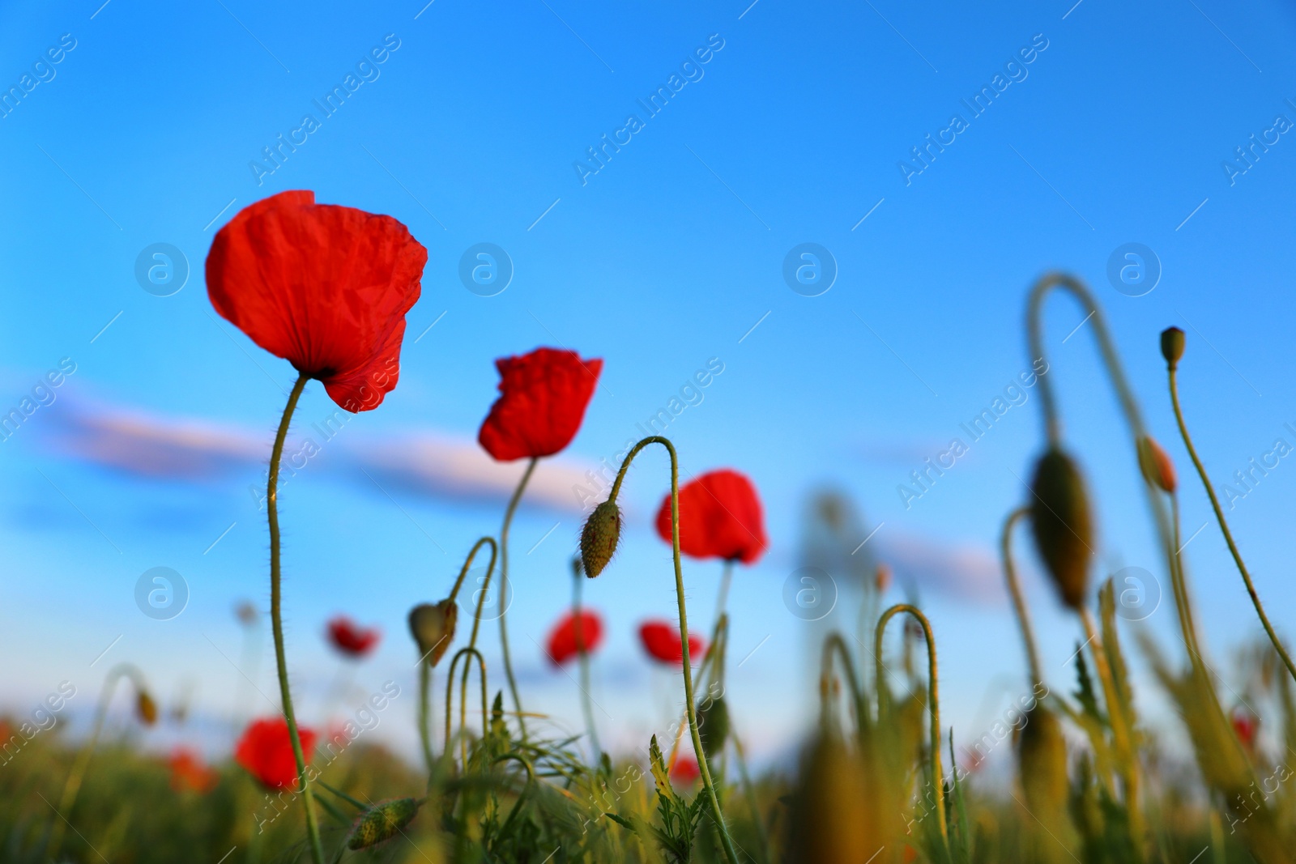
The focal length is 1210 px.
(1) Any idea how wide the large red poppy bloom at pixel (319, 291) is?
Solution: Approx. 6 cm.
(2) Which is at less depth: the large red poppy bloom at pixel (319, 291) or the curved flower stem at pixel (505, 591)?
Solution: The large red poppy bloom.
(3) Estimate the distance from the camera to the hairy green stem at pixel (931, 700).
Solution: Approx. 36 cm.
